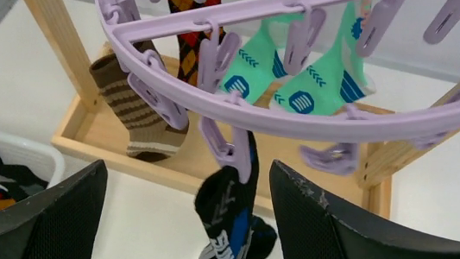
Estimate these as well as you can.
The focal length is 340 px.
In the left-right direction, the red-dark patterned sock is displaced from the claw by 1.1 centimeters to the left.
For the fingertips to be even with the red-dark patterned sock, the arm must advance 25.0 centimeters.
